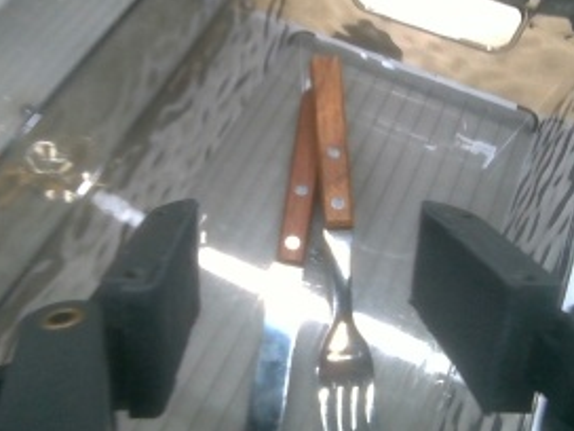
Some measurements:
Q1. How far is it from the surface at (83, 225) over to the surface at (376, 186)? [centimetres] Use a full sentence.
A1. The real-world distance between the surface at (83, 225) and the surface at (376, 186) is approximately 14.8 centimetres.

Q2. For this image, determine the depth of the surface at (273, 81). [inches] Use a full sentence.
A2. From the viewpoint of this photo, the surface at (273, 81) is 10.3 inches away.

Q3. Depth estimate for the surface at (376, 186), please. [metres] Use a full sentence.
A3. The camera sees the surface at (376, 186) at a depth of 0.238 metres.

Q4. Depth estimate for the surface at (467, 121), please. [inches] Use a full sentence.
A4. The camera sees the surface at (467, 121) at a depth of 9.9 inches.

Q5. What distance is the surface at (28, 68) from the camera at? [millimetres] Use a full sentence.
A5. The estimated depth of the surface at (28, 68) from the camera is 266 millimetres.

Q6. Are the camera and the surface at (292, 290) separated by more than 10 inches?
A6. no

